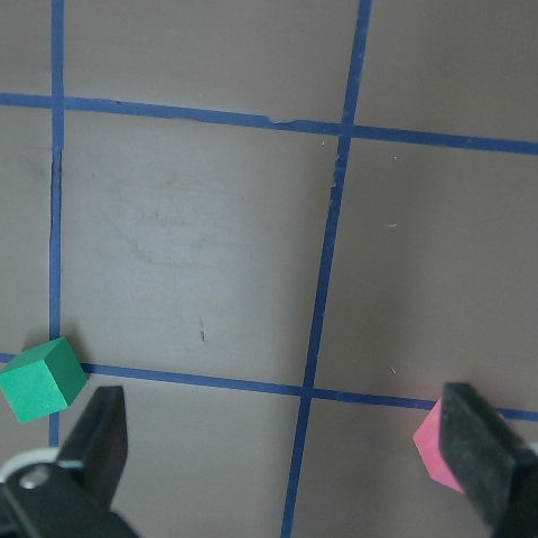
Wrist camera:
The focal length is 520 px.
1. How much more forward travel do the fingers need to be level with the green cube (inches)?
10.1 inches.
2. Where does the green cube sit, left or right, with respect to the gripper?
Left.
